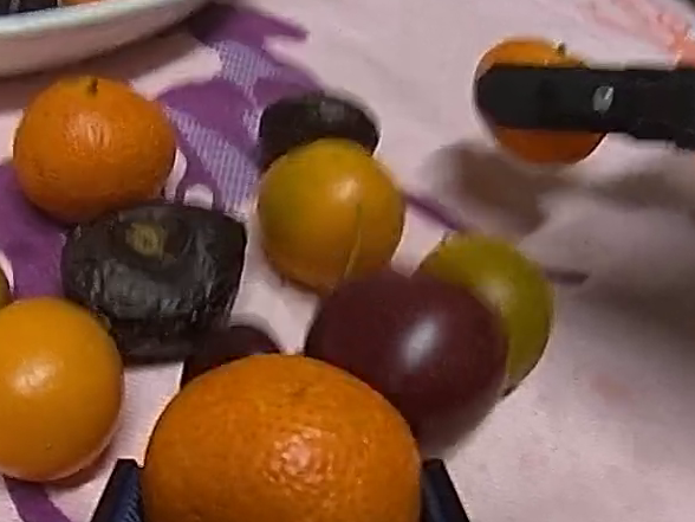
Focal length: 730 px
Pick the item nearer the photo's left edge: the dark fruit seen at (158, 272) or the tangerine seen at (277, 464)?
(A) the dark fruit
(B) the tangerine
A
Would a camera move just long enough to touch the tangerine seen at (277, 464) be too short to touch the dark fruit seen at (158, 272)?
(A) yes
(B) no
A
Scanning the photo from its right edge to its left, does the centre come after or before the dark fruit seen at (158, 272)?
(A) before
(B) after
A
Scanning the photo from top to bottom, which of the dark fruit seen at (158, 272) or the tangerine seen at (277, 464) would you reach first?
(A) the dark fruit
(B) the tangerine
A
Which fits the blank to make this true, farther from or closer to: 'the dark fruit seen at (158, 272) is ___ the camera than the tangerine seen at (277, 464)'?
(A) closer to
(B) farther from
B
